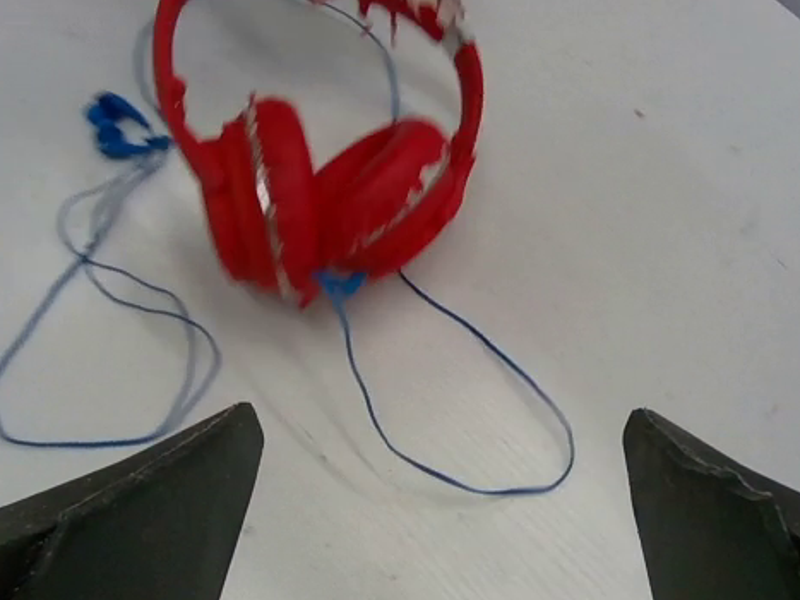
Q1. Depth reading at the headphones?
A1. ~30.6 centimeters

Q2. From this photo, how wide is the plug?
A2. ~4.6 centimeters

